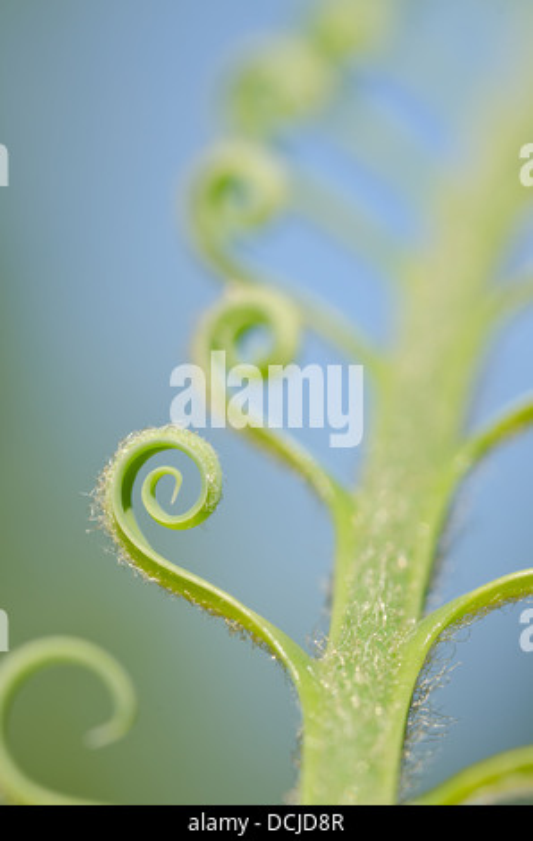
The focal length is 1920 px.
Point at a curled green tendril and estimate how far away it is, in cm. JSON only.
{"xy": [197, 514], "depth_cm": 12.5}
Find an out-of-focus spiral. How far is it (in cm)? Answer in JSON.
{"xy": [235, 197], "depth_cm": 16.8}
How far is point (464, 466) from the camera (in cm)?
13.6
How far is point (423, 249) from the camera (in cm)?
16.3
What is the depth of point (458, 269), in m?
0.159
